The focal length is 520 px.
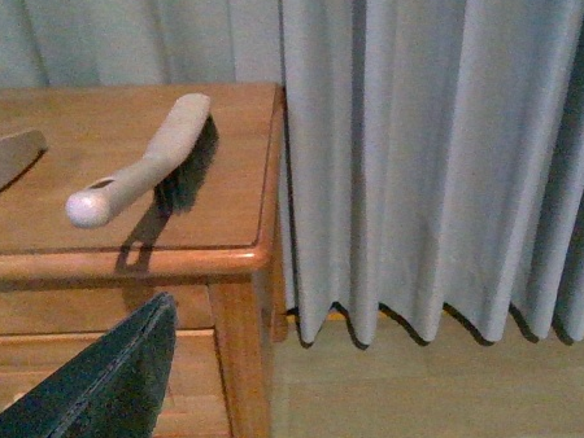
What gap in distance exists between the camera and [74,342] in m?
0.474

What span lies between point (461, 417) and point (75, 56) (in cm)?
81.4

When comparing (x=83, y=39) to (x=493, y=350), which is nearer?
(x=83, y=39)

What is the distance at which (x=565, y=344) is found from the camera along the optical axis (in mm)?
942

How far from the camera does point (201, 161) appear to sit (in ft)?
1.776

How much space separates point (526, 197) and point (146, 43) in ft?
2.018

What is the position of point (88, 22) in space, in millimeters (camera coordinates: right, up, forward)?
(-281, 274, 729)

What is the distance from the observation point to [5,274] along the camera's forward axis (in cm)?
42.0

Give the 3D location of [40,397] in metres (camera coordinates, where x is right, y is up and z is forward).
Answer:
(-0.035, -0.025, 0.076)

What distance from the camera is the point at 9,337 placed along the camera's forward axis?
1.551 feet

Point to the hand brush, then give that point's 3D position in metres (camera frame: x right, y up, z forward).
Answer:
(139, 172), at (-0.102, 0.032, 0.359)

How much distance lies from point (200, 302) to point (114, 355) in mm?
376

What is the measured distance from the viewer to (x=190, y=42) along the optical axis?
742 mm

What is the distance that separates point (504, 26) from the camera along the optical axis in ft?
2.198

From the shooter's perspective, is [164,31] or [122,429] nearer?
[122,429]

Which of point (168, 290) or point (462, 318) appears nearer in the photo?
point (168, 290)

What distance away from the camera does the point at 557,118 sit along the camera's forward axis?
736 mm

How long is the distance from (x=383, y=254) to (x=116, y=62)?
1.707 feet
